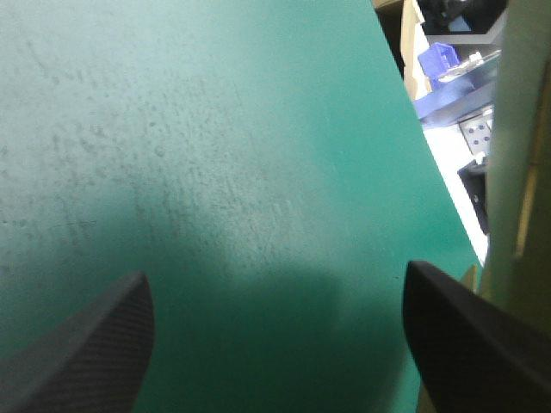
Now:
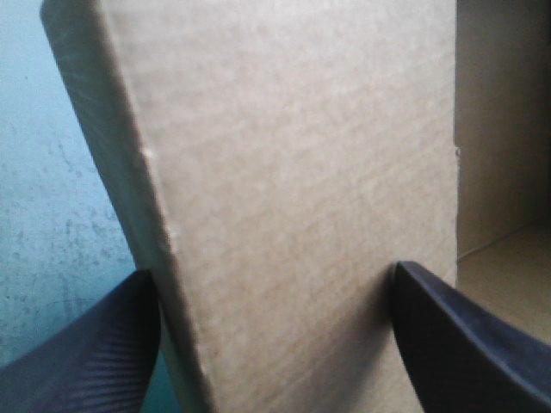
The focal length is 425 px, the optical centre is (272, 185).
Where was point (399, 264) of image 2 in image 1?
on the gripper
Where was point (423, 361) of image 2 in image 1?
on the gripper
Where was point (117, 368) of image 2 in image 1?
on the gripper
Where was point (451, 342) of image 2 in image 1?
on the gripper
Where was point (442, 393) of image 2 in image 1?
on the gripper
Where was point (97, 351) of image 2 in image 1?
on the gripper
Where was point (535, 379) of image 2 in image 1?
on the gripper
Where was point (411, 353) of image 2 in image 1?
on the gripper
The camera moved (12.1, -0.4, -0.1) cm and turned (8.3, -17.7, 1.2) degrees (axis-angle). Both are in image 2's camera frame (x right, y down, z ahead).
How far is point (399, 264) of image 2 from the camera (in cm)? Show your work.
In image 1: it moves with the camera, so can't triangulate
Depth: about 11.5 cm
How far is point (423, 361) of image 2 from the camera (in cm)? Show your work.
In image 1: it moves with the camera, so can't triangulate
Depth: about 10.1 cm
